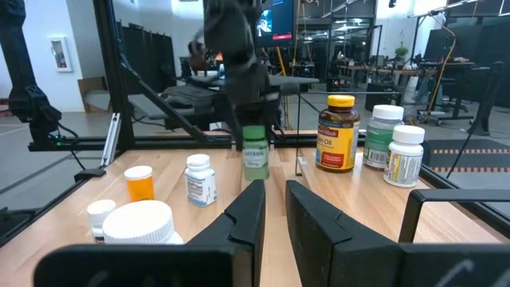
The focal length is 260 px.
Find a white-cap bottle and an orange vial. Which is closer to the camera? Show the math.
White-cap bottle: at (101, 207), depth ≈ 33.0 cm
Orange vial: at (137, 174), depth ≈ 42.9 cm
Compare the depths: 33.0 < 42.9
Closer: white-cap bottle
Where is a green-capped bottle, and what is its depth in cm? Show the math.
Position in the image: (256, 151)
Endpoints: (243, 153), (267, 152)
Apparent size = √((267 - 243)² + (153 - 152)²) = 24 px
Physical size ≈ 4.5 cm
Depth = focal length · physical size / apparent size = 260 · 4.5 / 24 = 48.8 cm
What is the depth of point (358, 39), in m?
4.43
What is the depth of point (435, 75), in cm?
356.4
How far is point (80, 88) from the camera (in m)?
4.44
